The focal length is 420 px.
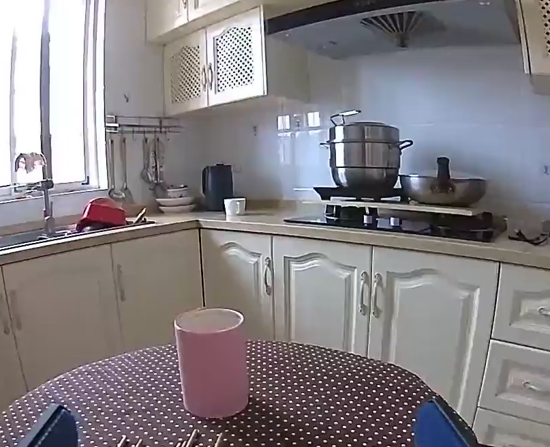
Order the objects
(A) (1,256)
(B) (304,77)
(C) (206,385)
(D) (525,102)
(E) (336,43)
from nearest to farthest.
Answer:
(C) (206,385), (A) (1,256), (D) (525,102), (E) (336,43), (B) (304,77)

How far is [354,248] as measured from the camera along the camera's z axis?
1.346 m

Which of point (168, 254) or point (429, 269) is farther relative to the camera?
point (168, 254)

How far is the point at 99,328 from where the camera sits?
57.22 inches

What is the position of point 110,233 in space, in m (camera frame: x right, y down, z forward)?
(-0.606, 0.024, 1.480)

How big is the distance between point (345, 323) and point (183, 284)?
2.429 feet

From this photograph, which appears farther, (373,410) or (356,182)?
(356,182)

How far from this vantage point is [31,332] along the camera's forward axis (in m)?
1.231

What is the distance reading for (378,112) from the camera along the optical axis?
1.848 meters

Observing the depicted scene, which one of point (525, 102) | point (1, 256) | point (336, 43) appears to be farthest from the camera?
point (336, 43)

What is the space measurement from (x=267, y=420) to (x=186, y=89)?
6.715 feet

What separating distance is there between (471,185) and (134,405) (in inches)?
47.85

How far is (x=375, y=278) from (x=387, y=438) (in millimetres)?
931

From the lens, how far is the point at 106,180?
206.8cm

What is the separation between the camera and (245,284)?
169.1cm

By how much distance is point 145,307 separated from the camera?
1616 millimetres

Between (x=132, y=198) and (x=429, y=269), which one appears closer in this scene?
(x=429, y=269)

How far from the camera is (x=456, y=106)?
1603 mm

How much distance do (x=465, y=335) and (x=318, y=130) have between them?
127.7 centimetres

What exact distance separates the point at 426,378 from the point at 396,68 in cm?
130.1

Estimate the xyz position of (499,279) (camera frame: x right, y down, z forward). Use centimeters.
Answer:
(62.5, 13.4, 104.5)

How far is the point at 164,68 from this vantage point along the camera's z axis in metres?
2.291

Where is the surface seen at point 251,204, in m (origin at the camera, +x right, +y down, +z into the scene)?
(-0.128, -0.108, 2.356)
